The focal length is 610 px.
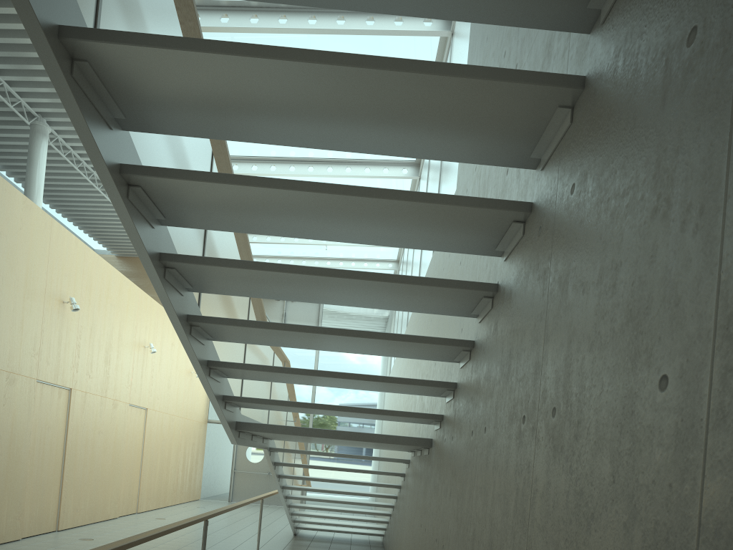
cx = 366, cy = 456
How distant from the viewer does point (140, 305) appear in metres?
10.9

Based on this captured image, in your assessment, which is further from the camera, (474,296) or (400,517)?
(400,517)

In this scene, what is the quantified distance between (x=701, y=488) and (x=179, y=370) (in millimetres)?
13552

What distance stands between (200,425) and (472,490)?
1368 centimetres

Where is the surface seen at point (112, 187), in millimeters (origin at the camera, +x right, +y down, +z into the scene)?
(-921, -976, 2206)

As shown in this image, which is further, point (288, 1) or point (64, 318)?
point (64, 318)

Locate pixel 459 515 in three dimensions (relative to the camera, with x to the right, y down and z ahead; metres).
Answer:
(0.49, 0.31, 3.20)

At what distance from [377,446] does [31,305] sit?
4915mm

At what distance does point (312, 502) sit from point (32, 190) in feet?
34.0

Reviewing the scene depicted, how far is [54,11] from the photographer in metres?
1.70

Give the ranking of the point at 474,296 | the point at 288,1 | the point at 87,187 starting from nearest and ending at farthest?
the point at 288,1
the point at 474,296
the point at 87,187

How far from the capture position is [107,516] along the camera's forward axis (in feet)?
33.7

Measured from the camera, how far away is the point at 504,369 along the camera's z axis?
2.45 meters

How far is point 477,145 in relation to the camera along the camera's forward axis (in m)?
2.10

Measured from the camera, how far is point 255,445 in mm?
5644

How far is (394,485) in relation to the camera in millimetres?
7488

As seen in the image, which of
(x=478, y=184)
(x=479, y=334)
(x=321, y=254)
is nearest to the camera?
(x=479, y=334)

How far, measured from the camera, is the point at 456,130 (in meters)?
2.02

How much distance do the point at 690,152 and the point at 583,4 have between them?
85 cm

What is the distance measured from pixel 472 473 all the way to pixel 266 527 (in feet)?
29.1

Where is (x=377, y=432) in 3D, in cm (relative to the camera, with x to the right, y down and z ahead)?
(30, -66, 1650)

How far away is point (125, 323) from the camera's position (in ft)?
33.9

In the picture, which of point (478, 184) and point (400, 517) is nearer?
point (478, 184)
